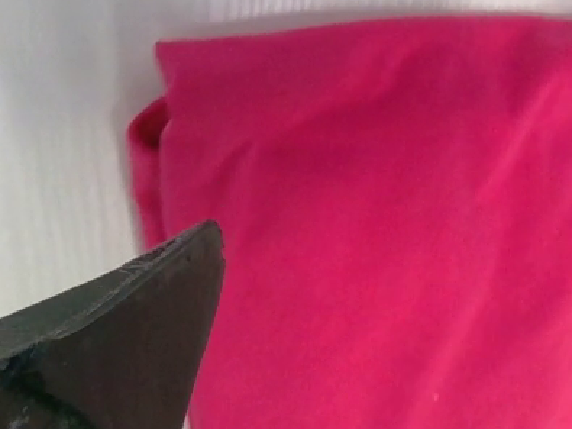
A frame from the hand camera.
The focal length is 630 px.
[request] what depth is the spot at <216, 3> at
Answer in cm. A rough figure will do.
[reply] 20 cm
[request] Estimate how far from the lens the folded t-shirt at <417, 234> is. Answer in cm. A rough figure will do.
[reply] 24 cm
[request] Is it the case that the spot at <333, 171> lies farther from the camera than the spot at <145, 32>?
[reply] yes
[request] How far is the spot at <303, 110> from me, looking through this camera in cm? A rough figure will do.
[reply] 21 cm
